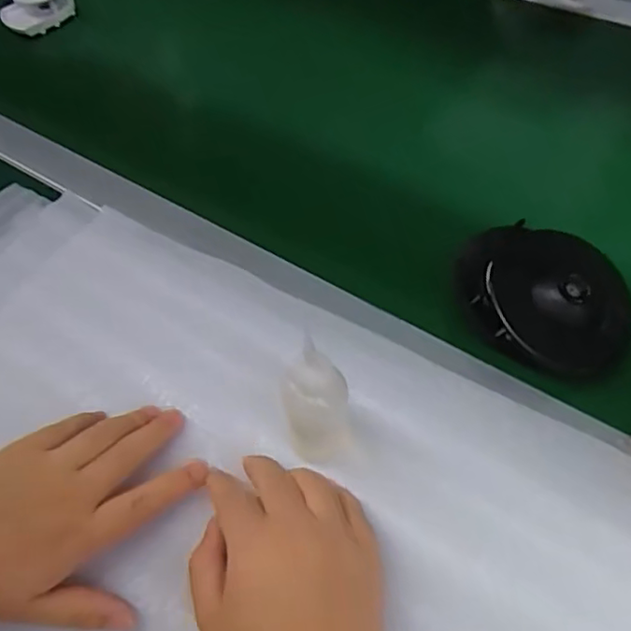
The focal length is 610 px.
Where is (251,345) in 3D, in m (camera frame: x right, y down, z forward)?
(-0.042, 0.020, 0.403)

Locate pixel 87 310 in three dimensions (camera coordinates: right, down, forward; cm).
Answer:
(-15.7, -0.3, 41.5)

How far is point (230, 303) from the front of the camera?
419mm

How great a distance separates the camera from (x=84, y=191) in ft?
1.687

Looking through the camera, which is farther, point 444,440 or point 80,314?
point 80,314

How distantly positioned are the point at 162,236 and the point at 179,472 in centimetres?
19.5

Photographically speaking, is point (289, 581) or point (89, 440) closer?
point (289, 581)

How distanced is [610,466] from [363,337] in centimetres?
15.6

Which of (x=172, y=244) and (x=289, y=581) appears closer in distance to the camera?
(x=289, y=581)

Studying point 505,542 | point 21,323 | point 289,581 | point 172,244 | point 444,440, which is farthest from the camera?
point 172,244

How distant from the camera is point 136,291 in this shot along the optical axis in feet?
1.395

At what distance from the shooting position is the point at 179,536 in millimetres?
339

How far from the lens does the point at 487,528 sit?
33.7 centimetres

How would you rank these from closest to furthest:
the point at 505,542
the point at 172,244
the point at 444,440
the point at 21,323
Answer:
the point at 505,542
the point at 444,440
the point at 21,323
the point at 172,244

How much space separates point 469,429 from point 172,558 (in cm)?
18.4

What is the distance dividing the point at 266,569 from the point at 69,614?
11.1cm

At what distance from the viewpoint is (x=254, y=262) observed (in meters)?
0.445

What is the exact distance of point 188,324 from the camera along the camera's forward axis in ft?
1.346

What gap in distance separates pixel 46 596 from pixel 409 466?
0.206 metres

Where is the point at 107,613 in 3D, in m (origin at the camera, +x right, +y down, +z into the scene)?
(-0.107, 0.154, 0.315)

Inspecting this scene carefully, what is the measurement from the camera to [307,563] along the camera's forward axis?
0.943 feet

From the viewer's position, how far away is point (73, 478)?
32.9cm

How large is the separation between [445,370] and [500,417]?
4.2cm
